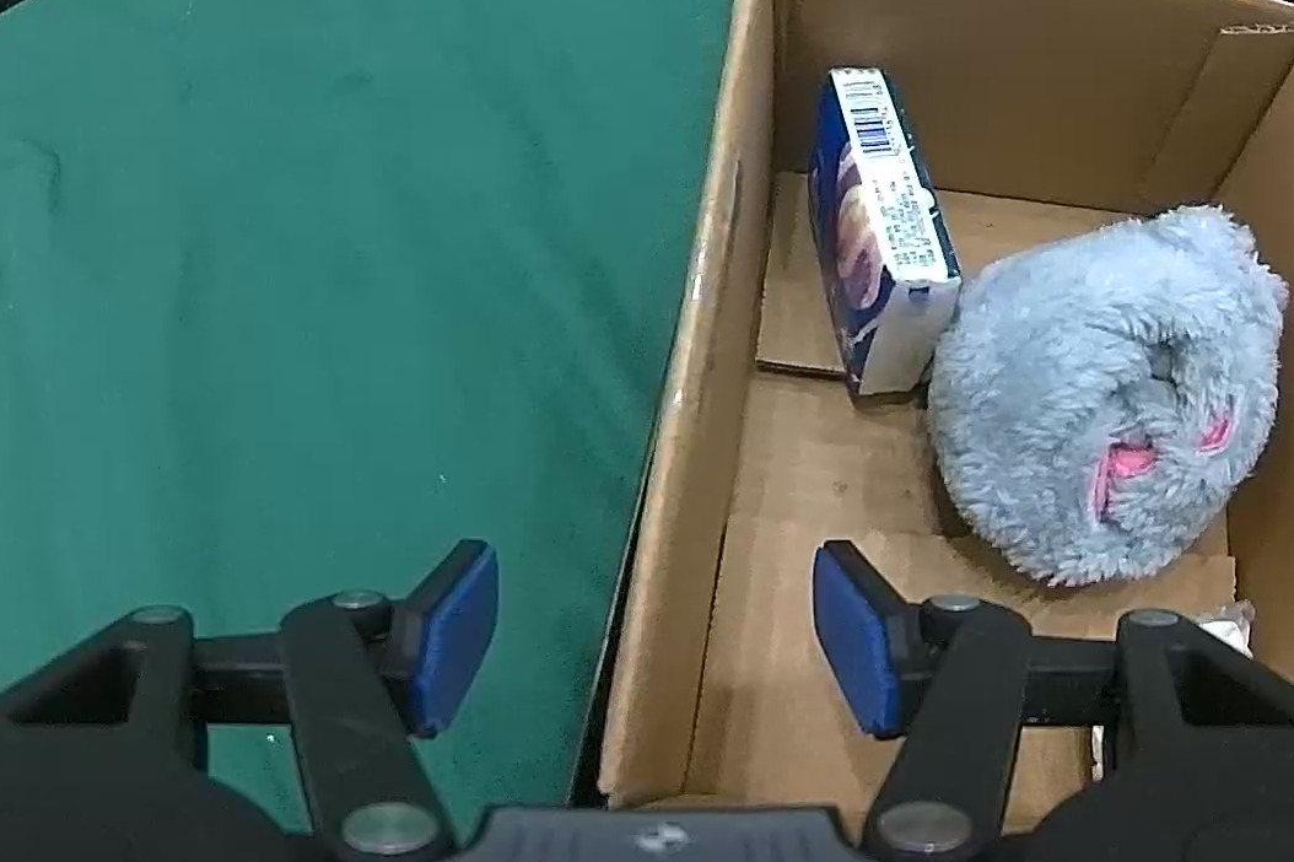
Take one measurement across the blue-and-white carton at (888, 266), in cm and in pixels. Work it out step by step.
Real size ≈ 8.0 cm
Endpoints: (841, 69), (917, 384)
Apparent size = √((917 - 841)² + (384 - 69)²) = 324 px
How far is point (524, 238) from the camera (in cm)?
29.1
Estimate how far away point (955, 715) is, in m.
0.074
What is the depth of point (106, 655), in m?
0.079
